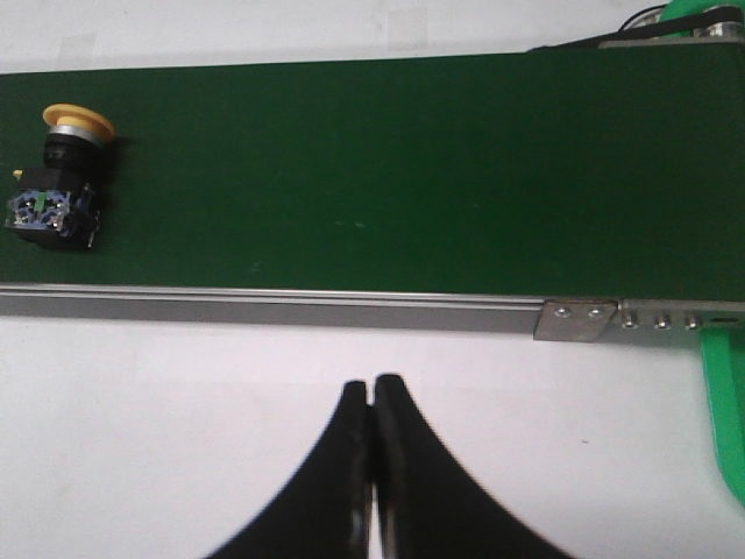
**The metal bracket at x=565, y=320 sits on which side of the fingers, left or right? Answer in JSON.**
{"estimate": "right"}

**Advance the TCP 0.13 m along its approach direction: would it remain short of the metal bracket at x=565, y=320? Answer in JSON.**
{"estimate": true}

